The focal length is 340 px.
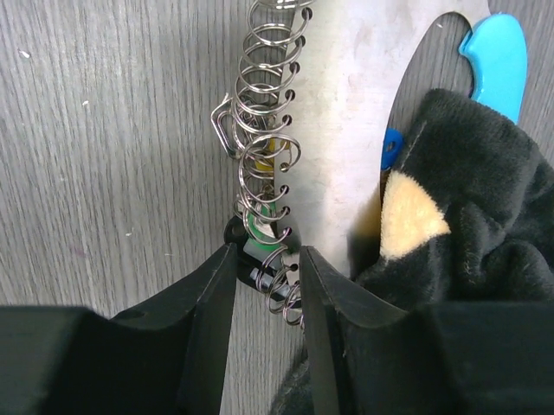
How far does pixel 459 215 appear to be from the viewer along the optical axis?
0.165 meters

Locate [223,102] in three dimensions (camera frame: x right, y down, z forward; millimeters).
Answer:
(-20, -44, 138)

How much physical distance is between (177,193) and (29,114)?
6.1 cm

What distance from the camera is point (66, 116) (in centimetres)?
12.8

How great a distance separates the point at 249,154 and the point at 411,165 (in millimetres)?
73

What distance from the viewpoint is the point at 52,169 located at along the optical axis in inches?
5.27

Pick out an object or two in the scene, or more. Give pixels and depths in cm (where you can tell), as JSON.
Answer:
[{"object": "sky-blue fob", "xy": [498, 52], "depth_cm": 14.8}, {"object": "keyring", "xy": [222, 130]}, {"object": "green tag", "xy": [254, 228], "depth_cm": 15.4}]

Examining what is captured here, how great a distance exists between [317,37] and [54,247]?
13.9 centimetres

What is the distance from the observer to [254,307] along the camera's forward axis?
0.583ft

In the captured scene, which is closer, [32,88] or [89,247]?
[32,88]

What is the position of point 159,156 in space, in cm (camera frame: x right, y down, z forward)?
(-4.7, -2.3, 14.0)

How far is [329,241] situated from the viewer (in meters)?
0.164

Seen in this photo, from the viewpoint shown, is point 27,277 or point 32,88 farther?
point 27,277

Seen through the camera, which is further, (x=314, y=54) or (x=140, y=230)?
(x=140, y=230)

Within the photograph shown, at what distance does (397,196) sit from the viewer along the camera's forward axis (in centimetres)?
15.9

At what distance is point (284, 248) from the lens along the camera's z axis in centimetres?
15.5

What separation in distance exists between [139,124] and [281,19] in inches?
2.72

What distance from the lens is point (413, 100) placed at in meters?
0.153
